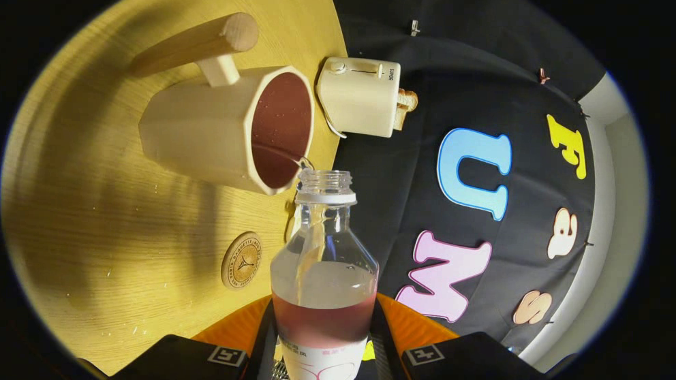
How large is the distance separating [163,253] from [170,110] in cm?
13.9

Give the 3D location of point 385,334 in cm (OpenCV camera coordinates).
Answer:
(2.4, 7.9, 8.4)

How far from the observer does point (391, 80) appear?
1.198 ft

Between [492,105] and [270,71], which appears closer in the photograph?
[270,71]

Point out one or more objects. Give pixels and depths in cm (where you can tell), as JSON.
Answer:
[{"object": "bottle", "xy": [324, 276], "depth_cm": 9.6}, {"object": "cream toaster", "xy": [360, 97], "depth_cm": 37.1}, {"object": "round wooden coaster", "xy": [240, 261], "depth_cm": 25.8}, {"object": "table", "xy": [110, 235]}, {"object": "cup", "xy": [230, 128], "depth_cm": 8.0}]

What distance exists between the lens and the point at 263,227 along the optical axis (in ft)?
1.033

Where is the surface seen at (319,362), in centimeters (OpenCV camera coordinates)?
(-0.9, 11.3, 9.1)

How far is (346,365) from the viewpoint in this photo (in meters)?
0.096

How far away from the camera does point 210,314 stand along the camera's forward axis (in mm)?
198

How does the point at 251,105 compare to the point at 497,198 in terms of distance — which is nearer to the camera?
the point at 251,105

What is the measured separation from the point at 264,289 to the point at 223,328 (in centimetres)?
28.9

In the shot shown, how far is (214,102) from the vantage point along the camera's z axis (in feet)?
0.266

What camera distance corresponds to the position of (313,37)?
0.350 meters

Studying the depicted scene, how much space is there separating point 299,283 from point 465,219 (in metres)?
0.679

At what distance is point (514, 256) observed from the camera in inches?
22.88

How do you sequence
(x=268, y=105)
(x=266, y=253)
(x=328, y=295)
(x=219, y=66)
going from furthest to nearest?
(x=266, y=253), (x=268, y=105), (x=328, y=295), (x=219, y=66)

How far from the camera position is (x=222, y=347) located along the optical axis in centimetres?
5.8

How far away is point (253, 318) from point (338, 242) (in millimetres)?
69
